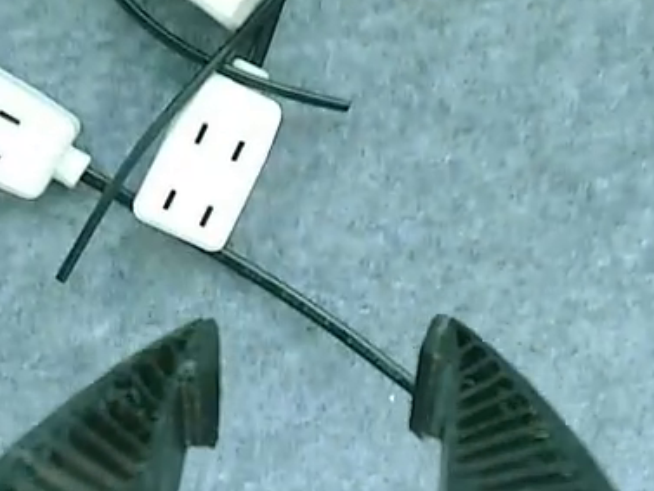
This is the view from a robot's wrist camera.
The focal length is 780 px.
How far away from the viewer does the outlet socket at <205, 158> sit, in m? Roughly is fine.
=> 0.23 metres
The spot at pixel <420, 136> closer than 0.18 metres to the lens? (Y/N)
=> N
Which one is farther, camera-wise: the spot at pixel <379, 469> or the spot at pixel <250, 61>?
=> the spot at pixel <379, 469>
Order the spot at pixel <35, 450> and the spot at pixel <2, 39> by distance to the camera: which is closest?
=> the spot at pixel <35, 450>
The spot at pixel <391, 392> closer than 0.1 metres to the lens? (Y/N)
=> N
